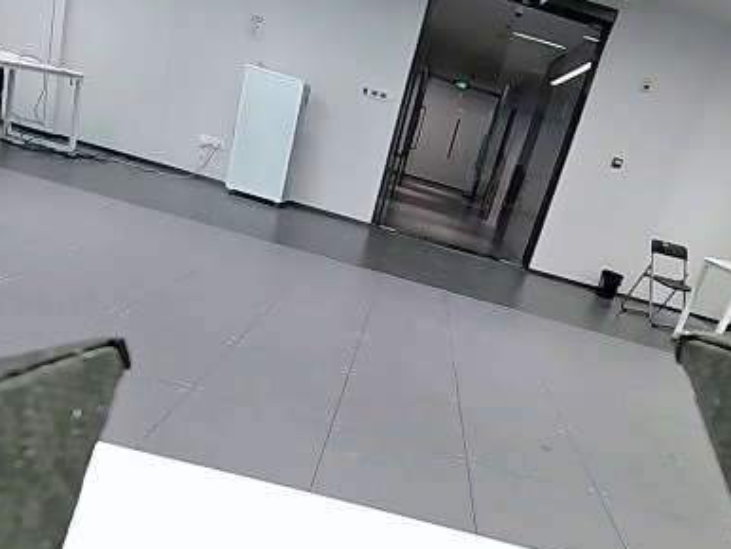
range to the point at column 296, row 548: 34.3 cm
range to the point at column 686, row 347: 8.5 cm
range to the point at column 42, row 423: 8.1 cm
